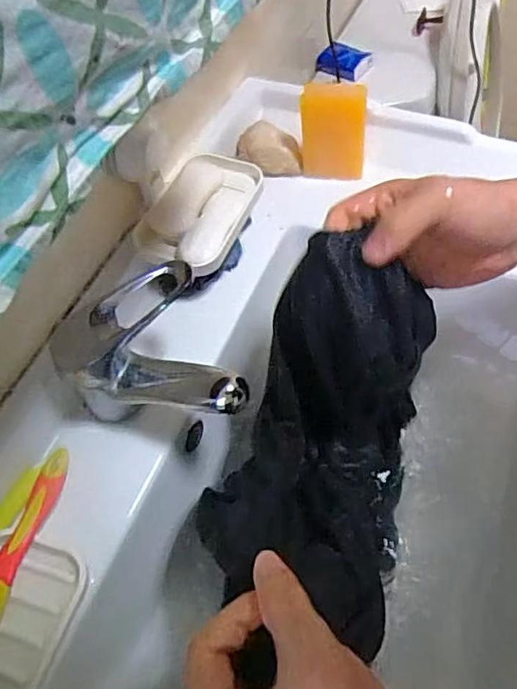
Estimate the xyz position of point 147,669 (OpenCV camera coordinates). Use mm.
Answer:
(-84, 248, 467)

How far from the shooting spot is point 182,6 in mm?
219

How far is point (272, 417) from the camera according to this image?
1.449 ft

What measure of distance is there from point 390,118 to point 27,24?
51.0 centimetres

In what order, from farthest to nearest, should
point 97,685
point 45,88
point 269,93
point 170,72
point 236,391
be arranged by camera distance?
point 269,93, point 97,685, point 236,391, point 170,72, point 45,88

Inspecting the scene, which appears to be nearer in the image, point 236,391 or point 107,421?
point 236,391

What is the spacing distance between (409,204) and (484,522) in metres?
0.308

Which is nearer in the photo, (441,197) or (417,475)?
(441,197)

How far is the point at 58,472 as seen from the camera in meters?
0.431

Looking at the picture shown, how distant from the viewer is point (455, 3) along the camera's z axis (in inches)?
31.21

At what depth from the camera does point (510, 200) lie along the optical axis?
0.351 m

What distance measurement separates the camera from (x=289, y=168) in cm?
60.1

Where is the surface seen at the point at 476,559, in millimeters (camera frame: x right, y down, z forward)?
(185, 180, 483)

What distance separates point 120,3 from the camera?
18.3 cm

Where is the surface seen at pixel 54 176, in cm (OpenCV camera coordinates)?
(-7.0, -5.8, 19.2)

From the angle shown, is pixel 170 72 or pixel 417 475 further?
pixel 417 475

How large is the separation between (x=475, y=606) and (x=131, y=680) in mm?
273

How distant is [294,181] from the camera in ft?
1.983

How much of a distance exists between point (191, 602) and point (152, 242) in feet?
1.025

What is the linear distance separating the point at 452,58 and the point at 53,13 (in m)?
0.838

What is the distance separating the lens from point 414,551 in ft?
1.664

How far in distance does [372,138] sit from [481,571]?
436 millimetres

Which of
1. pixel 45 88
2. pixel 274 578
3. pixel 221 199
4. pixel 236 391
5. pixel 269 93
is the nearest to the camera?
pixel 45 88
